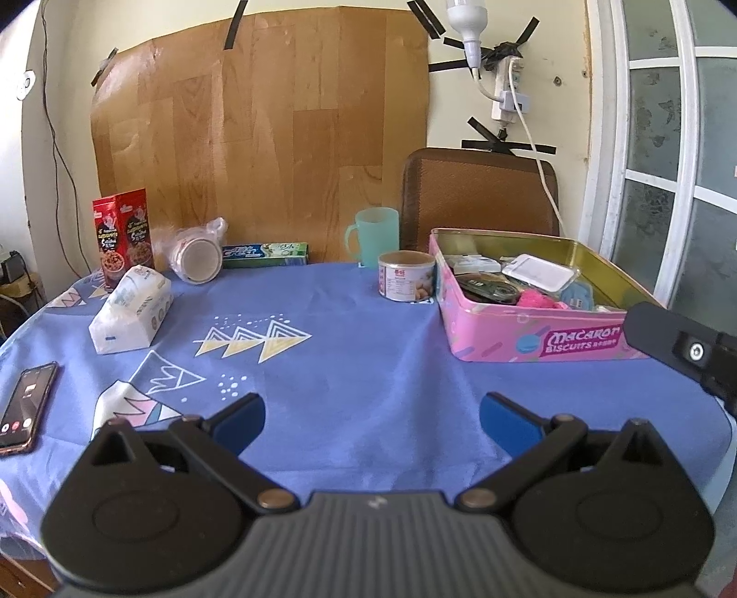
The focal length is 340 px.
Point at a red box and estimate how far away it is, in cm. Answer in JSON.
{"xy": [121, 216], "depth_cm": 43.9}
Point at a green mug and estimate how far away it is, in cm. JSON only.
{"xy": [377, 225], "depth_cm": 56.7}
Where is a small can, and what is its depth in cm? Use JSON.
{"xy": [405, 273], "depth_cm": 44.7}
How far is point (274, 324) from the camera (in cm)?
40.5
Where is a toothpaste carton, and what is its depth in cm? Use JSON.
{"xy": [270, 254], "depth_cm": 60.2}
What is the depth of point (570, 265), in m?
0.570
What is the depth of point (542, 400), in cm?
28.7
